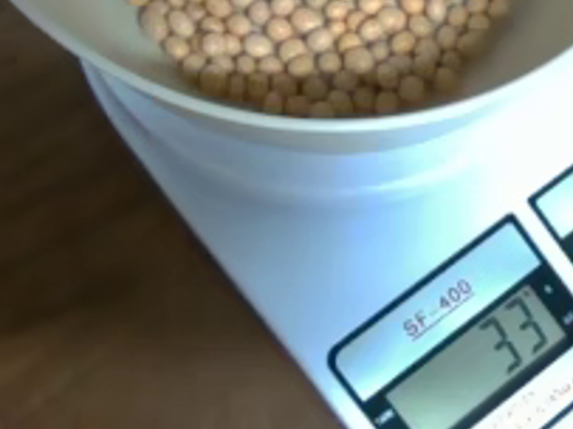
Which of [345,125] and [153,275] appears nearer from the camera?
[345,125]

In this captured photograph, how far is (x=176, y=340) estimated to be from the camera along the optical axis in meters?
0.277

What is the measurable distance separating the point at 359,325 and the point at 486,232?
0.147ft

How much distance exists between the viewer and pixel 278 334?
25.4 cm

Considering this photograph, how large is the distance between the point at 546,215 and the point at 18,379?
6.21 inches

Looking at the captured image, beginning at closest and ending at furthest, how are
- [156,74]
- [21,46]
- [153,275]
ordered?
[156,74]
[153,275]
[21,46]

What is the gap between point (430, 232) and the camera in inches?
10.16

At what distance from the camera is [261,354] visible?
0.274 meters

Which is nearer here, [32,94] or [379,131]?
[379,131]

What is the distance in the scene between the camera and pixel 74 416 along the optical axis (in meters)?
0.273

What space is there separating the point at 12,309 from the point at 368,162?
0.112m

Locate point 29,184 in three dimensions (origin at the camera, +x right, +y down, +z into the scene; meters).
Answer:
(-0.073, -0.008, 0.292)

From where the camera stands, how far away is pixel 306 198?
0.856 feet

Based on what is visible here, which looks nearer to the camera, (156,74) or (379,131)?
(379,131)

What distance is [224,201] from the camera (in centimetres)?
26.4

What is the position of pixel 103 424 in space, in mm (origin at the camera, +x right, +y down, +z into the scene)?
(-51, 60, 272)

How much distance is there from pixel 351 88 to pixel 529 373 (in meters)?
0.093

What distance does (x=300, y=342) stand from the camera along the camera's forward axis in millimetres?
253

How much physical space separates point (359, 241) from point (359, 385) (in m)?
0.040

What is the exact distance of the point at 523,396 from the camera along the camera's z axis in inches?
9.81

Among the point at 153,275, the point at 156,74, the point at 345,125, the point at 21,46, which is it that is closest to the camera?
the point at 345,125

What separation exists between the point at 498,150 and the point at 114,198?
11.4 centimetres

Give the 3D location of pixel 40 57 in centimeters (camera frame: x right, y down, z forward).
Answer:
(-7.1, -4.6, 30.3)
